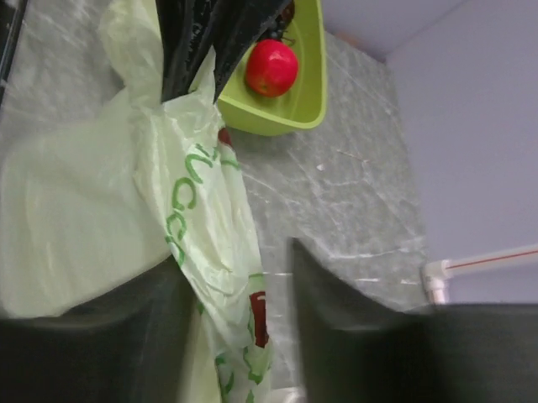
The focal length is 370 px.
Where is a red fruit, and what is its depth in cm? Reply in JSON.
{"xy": [272, 65], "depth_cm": 51.4}
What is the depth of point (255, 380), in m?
0.123
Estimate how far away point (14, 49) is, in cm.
38.1
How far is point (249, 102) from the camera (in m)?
0.552
